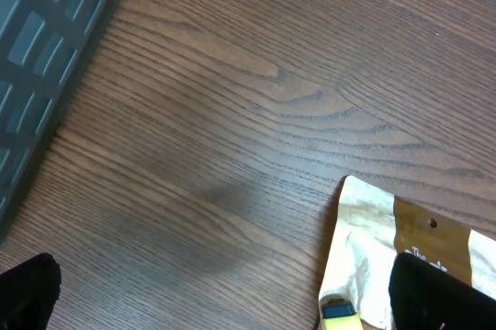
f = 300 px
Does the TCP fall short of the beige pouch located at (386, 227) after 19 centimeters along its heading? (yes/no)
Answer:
no
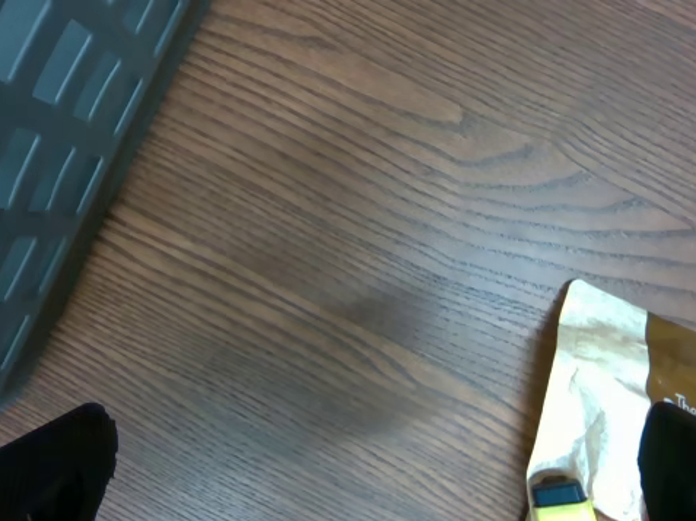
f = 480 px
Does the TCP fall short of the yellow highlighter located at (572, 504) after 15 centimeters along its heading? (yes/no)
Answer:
no
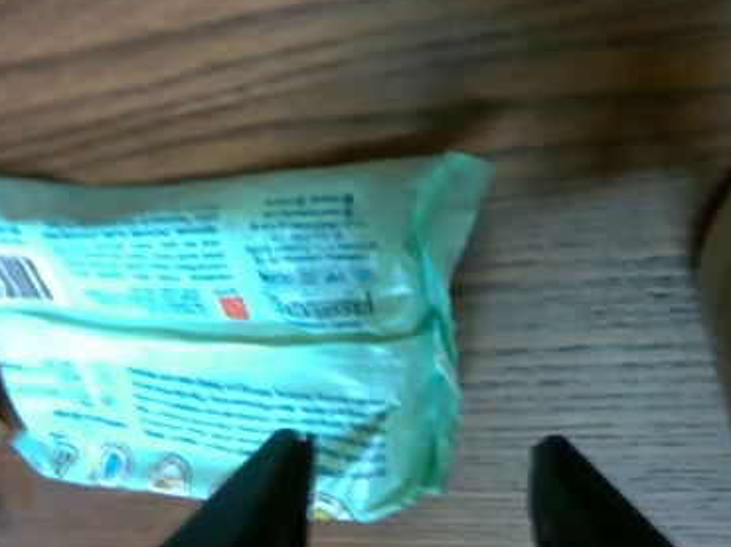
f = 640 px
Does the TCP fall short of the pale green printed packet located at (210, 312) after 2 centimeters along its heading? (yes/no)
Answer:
yes
